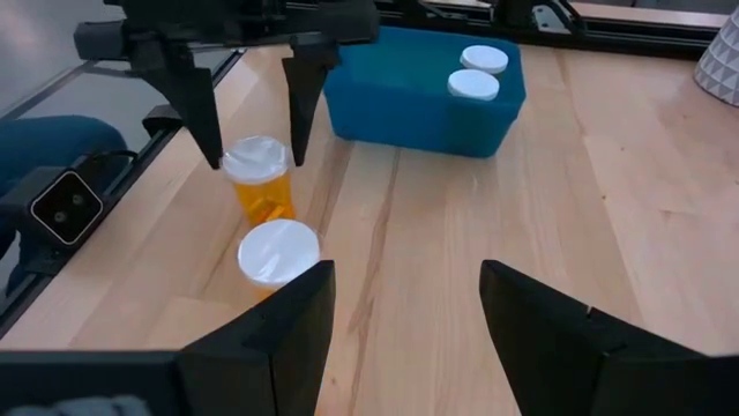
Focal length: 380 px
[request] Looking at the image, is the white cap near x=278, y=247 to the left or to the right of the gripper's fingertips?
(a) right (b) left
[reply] b
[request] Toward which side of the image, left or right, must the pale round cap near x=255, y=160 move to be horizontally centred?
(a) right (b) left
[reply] a
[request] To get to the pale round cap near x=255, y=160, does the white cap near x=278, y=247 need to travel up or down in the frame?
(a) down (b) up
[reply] b
